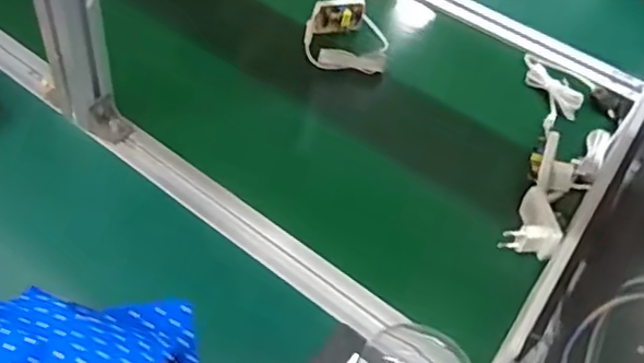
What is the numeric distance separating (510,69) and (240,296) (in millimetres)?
446

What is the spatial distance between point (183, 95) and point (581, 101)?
22.15 inches

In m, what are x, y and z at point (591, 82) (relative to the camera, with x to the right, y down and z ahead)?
(0.293, -0.108, 0.746)

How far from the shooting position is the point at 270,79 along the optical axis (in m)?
1.003

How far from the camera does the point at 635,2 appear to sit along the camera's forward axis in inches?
35.42

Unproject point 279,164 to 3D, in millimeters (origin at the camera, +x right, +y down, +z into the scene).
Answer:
(-75, -27, 1037)

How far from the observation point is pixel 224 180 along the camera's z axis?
1.021 meters

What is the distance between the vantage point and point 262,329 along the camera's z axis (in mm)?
511

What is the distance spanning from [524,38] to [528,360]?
42.7 centimetres

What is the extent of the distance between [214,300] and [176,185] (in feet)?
0.410

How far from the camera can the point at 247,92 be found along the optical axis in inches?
39.69

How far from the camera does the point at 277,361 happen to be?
50.4cm

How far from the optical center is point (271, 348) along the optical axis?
50.7cm

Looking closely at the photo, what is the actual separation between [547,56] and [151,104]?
22.22 inches

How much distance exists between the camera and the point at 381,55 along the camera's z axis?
735 millimetres

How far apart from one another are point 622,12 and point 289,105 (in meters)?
0.472

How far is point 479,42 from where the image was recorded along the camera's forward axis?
0.789 m

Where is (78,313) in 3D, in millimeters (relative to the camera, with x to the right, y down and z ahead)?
(-132, 71, 320)
